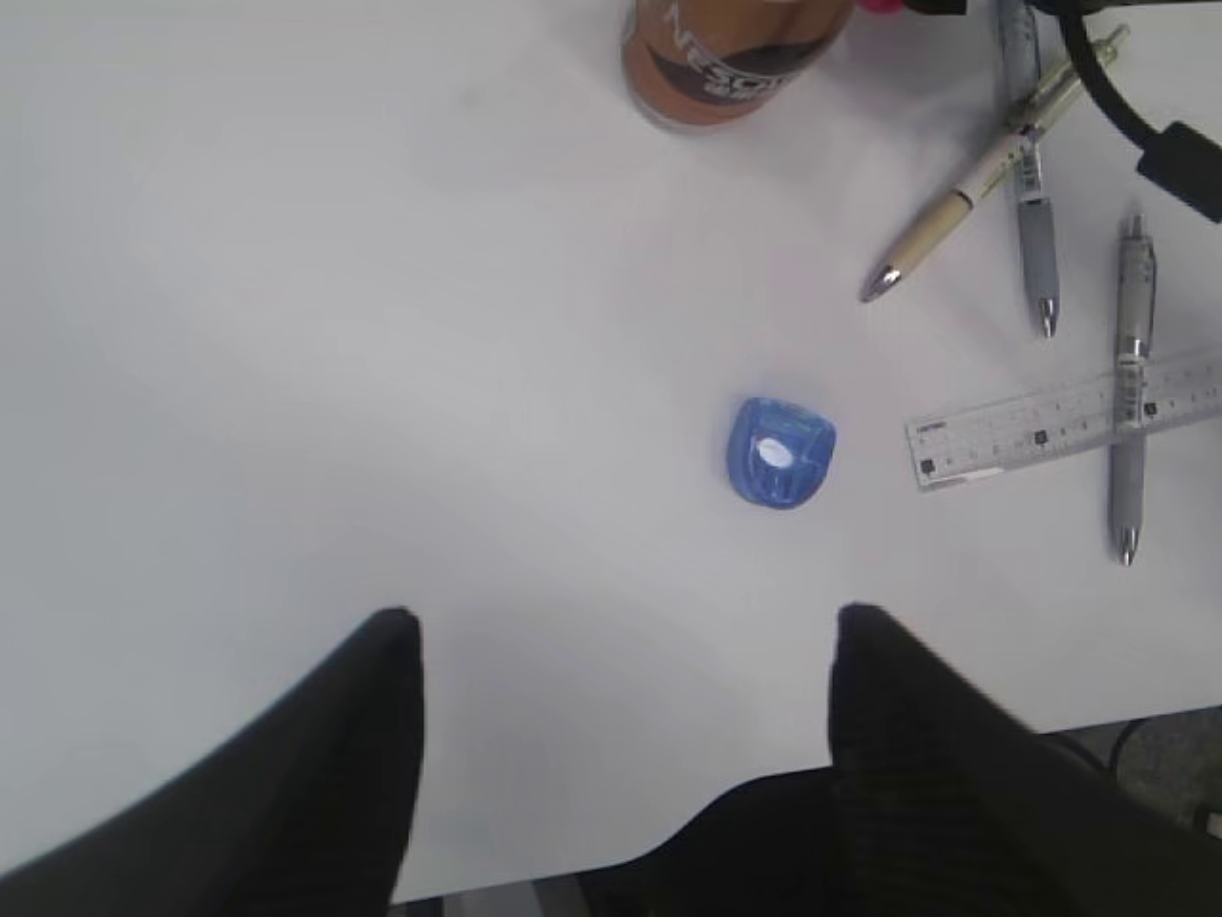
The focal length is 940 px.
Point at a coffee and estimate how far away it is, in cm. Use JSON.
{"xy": [707, 62], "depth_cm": 29.5}
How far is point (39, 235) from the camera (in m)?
0.311
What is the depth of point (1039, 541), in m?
0.400
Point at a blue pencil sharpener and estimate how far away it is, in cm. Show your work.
Pixel: (778, 457)
Endpoints: (766, 506), (791, 404)
Apparent size = sqrt((791 - 766)^2 + (506 - 404)^2) = 105 px
Real size ≈ 4.0 cm
Depth = focal length * real size / apparent size = 940 * 4.0 / 105 = 35.8 cm
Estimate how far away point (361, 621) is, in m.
0.337
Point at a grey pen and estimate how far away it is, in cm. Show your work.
Pixel: (1138, 266)
Endpoints: (1124, 564), (1140, 217)
Apparent size = sqrt((1140 - 1124)^2 + (564 - 217)^2) = 347 px
Real size ≈ 14.8 cm
Depth = focal length * real size / apparent size = 940 * 14.8 / 347 = 40.1 cm
